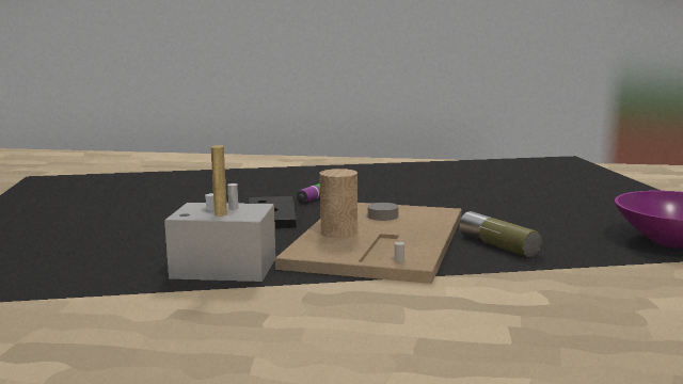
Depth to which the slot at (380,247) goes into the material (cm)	0.3
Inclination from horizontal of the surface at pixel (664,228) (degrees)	49
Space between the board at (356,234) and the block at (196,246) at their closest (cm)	0.4
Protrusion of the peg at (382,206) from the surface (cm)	0.9
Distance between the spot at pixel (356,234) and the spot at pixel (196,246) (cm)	13.8
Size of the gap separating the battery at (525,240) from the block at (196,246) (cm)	15.6
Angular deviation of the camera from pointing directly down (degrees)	76
